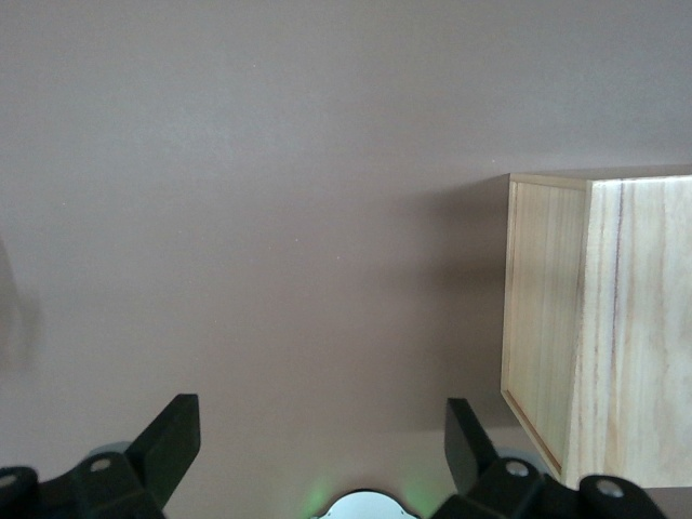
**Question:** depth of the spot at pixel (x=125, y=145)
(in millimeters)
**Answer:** 587 mm

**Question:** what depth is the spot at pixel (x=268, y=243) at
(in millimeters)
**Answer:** 618 mm

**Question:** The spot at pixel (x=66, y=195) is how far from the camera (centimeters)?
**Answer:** 60.4 cm

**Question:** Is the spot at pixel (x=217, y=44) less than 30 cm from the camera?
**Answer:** nope

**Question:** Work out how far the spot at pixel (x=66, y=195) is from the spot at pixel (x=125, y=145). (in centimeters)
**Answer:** 11.9 cm

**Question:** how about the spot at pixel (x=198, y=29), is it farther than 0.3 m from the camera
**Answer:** yep

